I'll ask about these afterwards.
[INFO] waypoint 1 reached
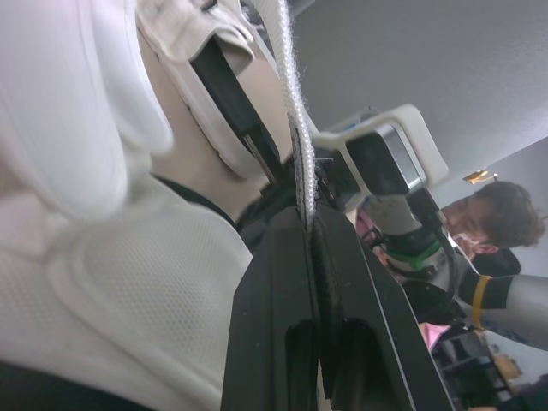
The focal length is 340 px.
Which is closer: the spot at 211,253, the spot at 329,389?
The spot at 329,389 is closest.
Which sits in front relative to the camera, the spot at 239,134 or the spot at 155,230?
The closer one is the spot at 155,230.
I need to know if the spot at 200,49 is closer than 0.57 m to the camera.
yes
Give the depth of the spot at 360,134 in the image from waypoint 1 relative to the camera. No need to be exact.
Maybe 0.19 m.
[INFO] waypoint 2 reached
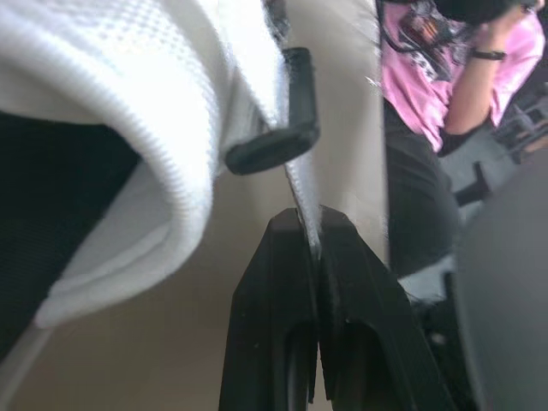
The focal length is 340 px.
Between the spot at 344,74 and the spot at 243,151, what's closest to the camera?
Should be the spot at 243,151.
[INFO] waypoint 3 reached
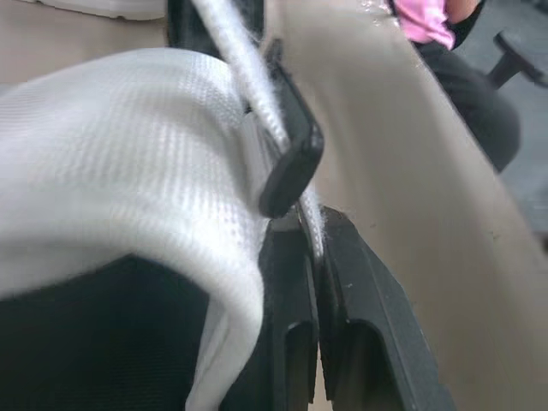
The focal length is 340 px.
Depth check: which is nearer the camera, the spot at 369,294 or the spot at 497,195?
The spot at 369,294 is nearer.
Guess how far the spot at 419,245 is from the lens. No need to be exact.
Somewhere near 0.15 m.
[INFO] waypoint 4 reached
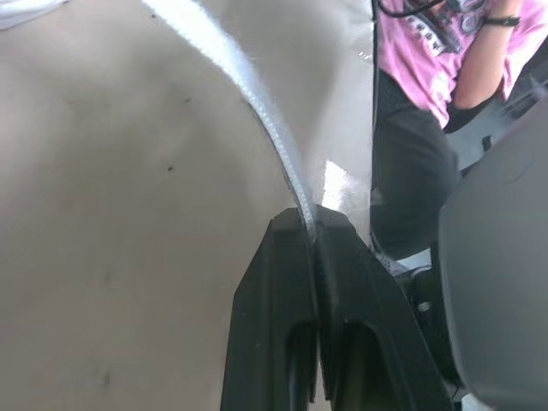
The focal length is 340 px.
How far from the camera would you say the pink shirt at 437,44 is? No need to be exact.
I'd say 0.80 m.
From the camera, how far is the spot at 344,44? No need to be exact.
Roughly 0.28 m from the viewpoint.
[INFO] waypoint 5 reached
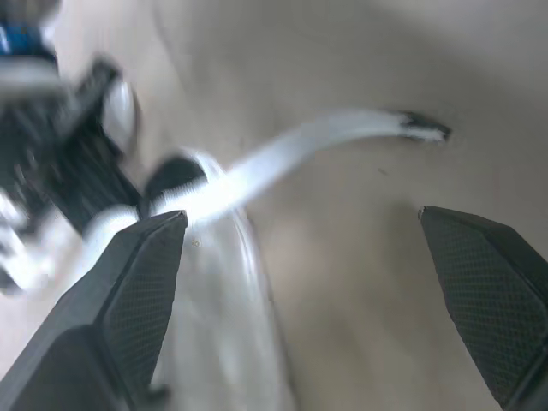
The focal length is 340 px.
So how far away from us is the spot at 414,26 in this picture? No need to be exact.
Maybe 0.13 m.
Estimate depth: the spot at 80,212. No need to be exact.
It's 0.16 m away.
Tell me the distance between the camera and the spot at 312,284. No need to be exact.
I'd estimate 0.13 m.
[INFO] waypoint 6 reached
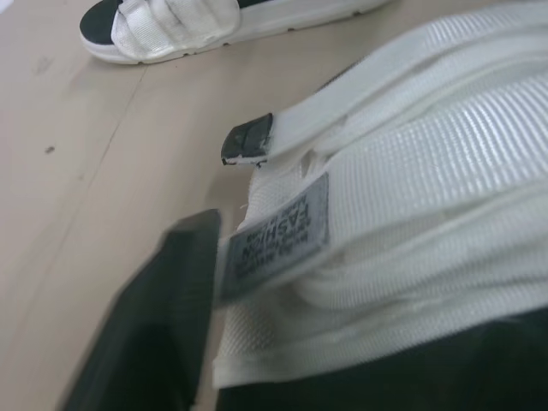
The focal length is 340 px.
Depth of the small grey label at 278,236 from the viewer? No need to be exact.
Around 0.08 m.
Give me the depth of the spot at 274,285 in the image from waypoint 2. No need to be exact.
Somewhere near 0.06 m.
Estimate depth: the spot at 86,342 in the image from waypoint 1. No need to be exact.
That's 0.08 m.
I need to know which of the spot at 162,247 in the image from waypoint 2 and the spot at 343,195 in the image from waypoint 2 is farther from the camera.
The spot at 343,195 in the image from waypoint 2, I'd say.
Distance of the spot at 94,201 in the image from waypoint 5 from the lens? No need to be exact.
0.16 m.
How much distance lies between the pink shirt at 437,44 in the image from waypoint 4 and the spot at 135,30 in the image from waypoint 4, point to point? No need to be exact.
Estimated: 0.84 m.
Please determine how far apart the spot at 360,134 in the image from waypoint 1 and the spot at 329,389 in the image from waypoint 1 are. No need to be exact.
Roughly 0.16 m.
